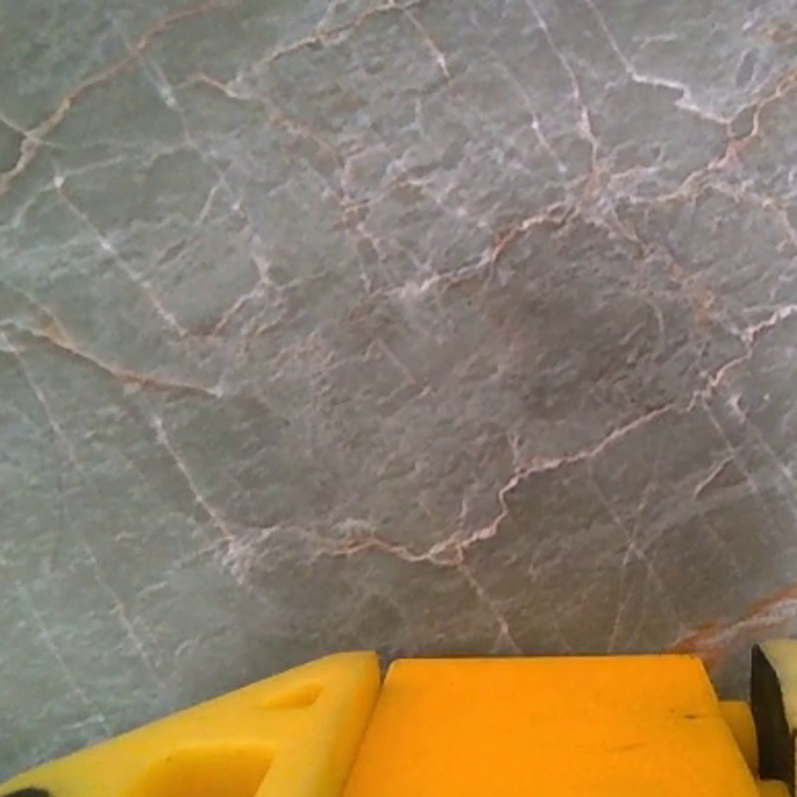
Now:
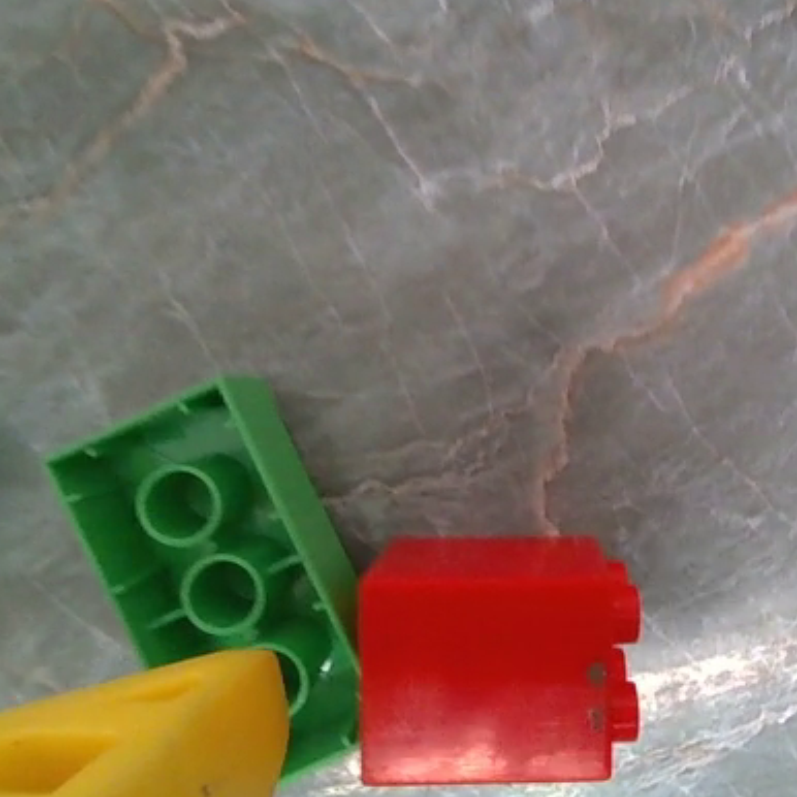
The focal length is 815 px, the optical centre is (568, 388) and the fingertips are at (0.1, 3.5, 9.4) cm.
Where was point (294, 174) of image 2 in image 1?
[39, 521]
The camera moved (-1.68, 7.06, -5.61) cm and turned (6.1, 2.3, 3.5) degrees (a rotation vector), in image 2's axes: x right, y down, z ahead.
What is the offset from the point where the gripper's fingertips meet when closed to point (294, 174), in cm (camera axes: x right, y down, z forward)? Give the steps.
In image 1: (39, 521)
Lens distortion: small
With the camera's turn undone = (39, 521) rotated by (-6.1, -2.3, -3.5) degrees = (-11, 652)
Parallax in y = 652 - 174 = 478 px
Pixels from centre = 652 - 388 = 264 px
Depth = (focal length * move down - pixels from centre * move ahead) / parallax = (815 * 7.06 - 264 * (-5.61)) / 478 = (5753.9 - (-1481.04)) / 478 = 7234.94 / 478 = 15.1 cm
Right of the camera = (x - centre x) * depth / focal length = (294 - 568) * 15.1 / 815 = -5.1 cm
Down from the camera = (y - centre y) * depth / focal length = (174 - 388) * 15.1 / 815 = -4.0 cm
From the fingertips = (right, down, depth) - fingertips = (-5.1, -4.0, 15.1) - (0.1, 3.5, 9.4) = (-5.2, -7.5, 5.7) cm
Would the fingertips close on that exact spot? no
